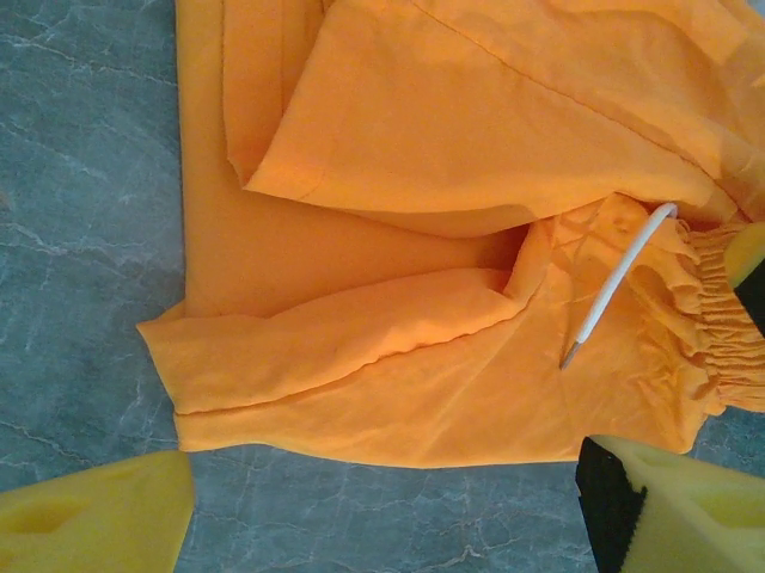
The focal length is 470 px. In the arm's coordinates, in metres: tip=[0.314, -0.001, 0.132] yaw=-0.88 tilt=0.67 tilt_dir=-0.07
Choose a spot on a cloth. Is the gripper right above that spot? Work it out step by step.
Cloth: at (423, 178)
Where the gripper would land: (268, 387)
Offset right in the picture ≈ 0.062 m
Offset up in the picture ≈ 0.081 m
Picture right, in the arm's axes = (cos(yaw), sin(yaw)) = (cos(-0.88), sin(-0.88)) = (0.637, -0.771)
Picture up, in the arm's axes = (-sin(yaw), cos(yaw)) = (0.771, 0.637)
Move = offset right · picture right + offset up · picture up = 0.062 · (0.637, -0.771) + 0.081 · (0.771, 0.637) = (0.102, 0.004) m
Target = tip + move = (0.314, -0.001) + (0.102, 0.004) = (0.416, 0.003) m
Length of the move = √(0.102² + 0.004²) = 0.102 m
Lined up (within 0.02 m)? 0.102 ≥ 0.02, so no
